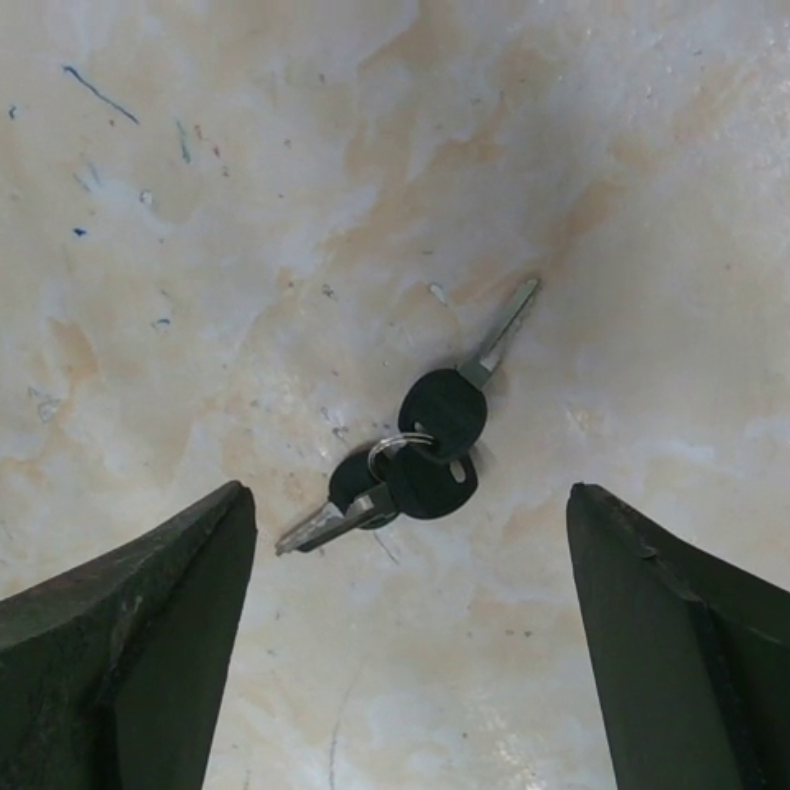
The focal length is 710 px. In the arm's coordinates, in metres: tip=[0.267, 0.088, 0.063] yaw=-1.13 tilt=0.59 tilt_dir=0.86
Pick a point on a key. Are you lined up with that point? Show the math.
Key: at (445, 402)
Going straight down, the gripper lands at: (459, 428)
Gap right in the image: about -0.004 m
Gap up in the image: about 0.006 m
Image right, in the arm's axes = (cos(yaw), sin(yaw)) = (cos(-1.13), sin(-1.13)) = (0.427, -0.904)
Image up, in the arm's axes = (-sin(yaw), cos(yaw)) = (0.904, 0.427)
Move = gap right * image right + gap up * image up = -0.004 * (0.427, -0.904) + 0.006 * (0.904, 0.427) = (0.004, 0.006) m
Goal = tip + move = (0.267, 0.088) + (0.004, 0.006) = (0.271, 0.094) m
Length of the move = sqrt(0.004^2 + 0.006^2) = 0.007 m
Lined up (within 0.02 m)? 0.007 < 0.02, so yes
